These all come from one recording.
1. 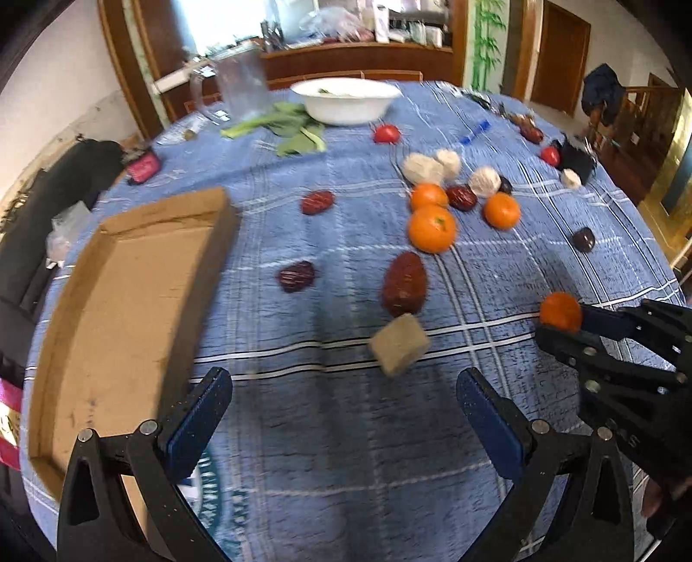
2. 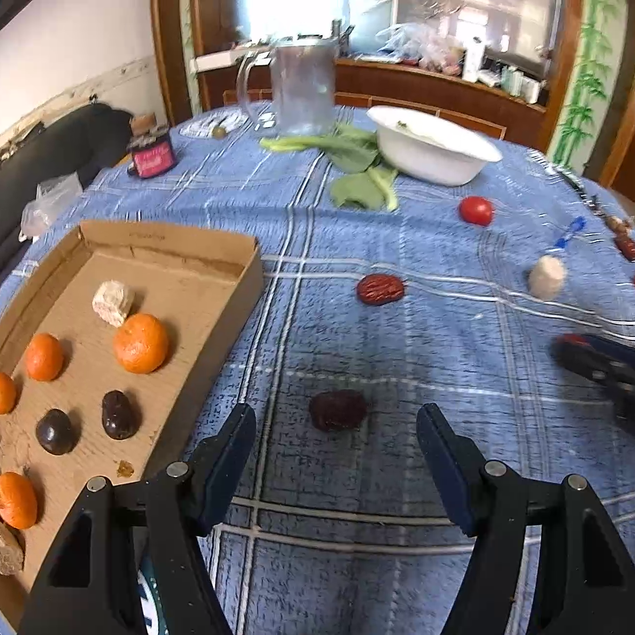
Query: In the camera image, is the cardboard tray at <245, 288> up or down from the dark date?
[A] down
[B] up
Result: [B] up
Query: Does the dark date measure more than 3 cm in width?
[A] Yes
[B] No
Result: [B] No
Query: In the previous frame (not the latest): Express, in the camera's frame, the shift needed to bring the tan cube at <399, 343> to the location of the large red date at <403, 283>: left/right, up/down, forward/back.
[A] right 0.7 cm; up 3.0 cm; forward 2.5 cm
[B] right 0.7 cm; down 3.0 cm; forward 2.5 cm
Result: [A] right 0.7 cm; up 3.0 cm; forward 2.5 cm
